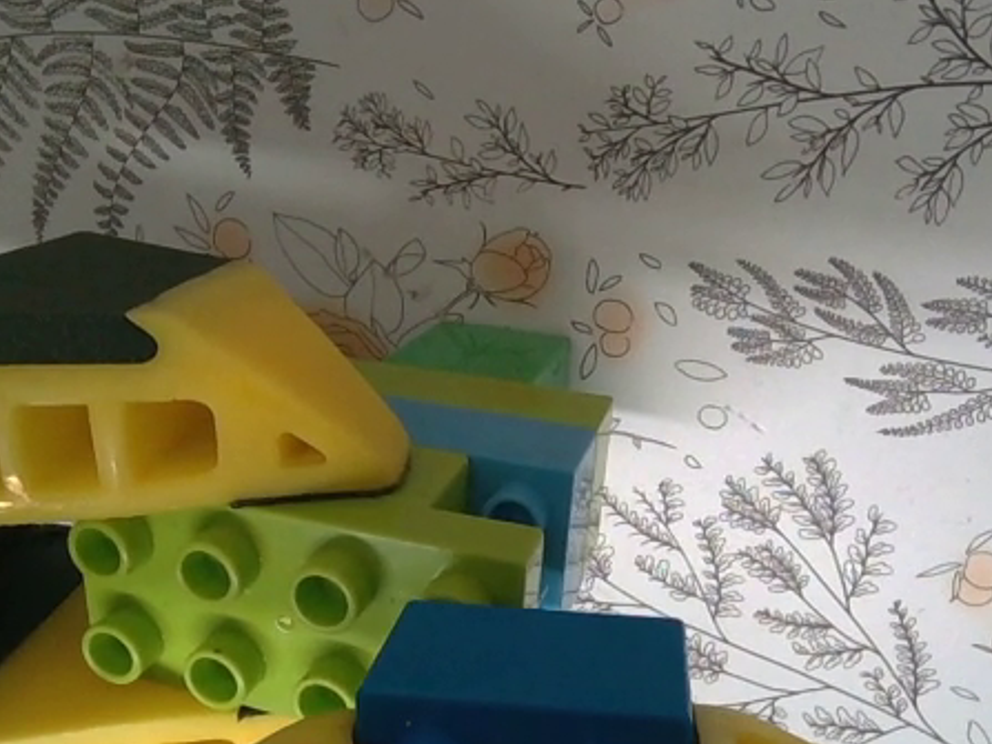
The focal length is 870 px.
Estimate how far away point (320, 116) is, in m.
0.20
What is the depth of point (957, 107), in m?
0.17
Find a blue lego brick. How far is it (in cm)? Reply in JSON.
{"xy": [522, 740], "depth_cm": 7.9}
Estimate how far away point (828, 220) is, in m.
0.18
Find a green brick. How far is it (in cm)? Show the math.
Position in the image: (262, 607)
Endpoints: (82, 644), (540, 544)
Size in pixels = √((540 - 82)² + (644 - 544)²) = 469 px
Actual size ≈ 6.4 cm
Depth = focal length · actual size / size in pixels = 870 · 6.4 / 469 = 11.9 cm
